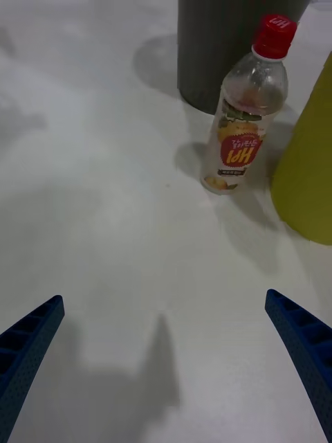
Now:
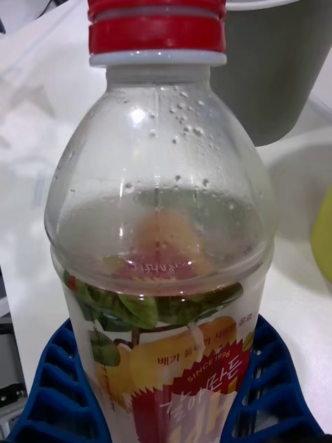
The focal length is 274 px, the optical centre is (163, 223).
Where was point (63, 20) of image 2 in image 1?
out of view
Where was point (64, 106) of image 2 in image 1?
[30, 49]
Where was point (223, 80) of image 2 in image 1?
[212, 25]
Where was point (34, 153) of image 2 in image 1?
out of view
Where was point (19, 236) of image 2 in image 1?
out of view
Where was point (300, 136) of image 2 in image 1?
hidden
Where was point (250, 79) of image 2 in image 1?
[236, 28]
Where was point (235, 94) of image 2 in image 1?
[218, 44]
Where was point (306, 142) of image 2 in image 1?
hidden
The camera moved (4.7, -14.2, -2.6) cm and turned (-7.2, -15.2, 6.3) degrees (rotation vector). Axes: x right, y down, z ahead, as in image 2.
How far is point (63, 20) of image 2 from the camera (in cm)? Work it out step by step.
Match in image 1: out of view, so can't triangulate
Depth ≈ 69.5 cm
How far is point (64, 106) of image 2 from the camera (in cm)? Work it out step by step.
Match in image 1: (30, 49)
Lens distortion: too large to triangulate
Depth ≈ 56.4 cm
